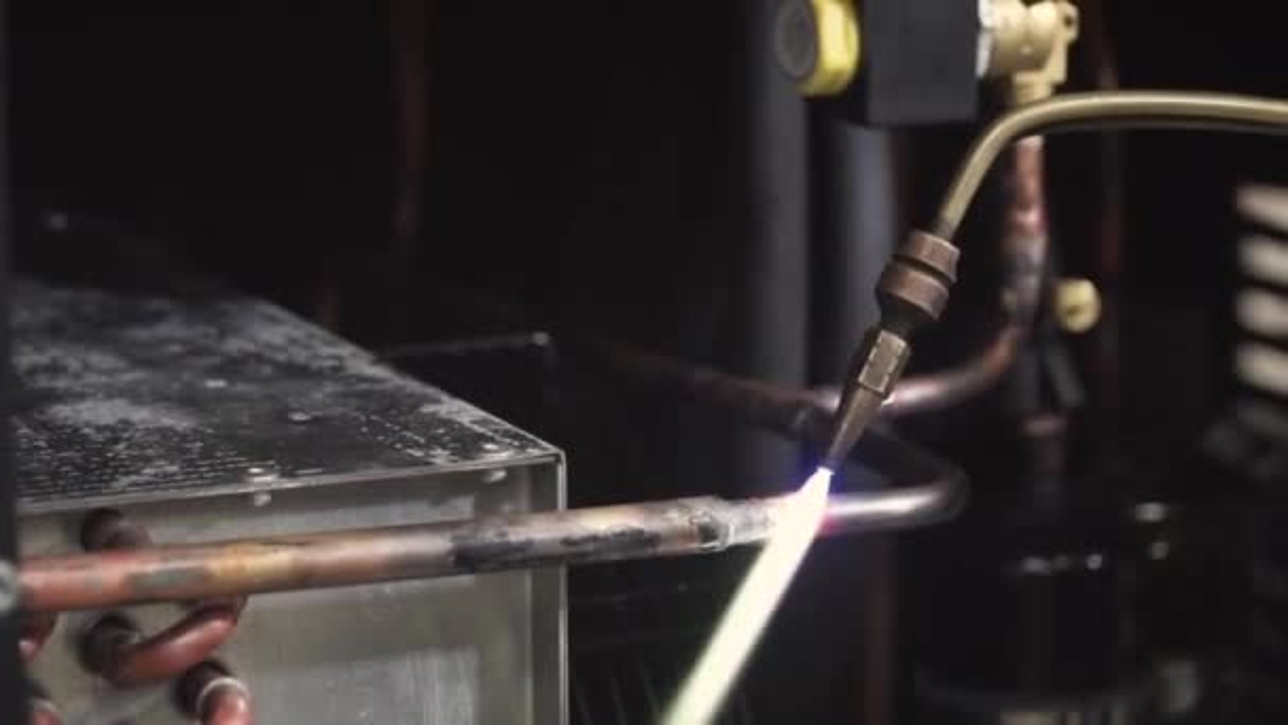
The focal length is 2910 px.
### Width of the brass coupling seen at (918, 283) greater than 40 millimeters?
nope

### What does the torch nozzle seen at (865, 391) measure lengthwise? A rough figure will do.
39 millimeters

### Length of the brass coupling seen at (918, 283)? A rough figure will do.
27 millimeters

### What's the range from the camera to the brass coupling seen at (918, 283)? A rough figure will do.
757 millimeters

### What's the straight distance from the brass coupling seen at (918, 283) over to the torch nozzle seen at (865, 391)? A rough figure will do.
31 millimeters

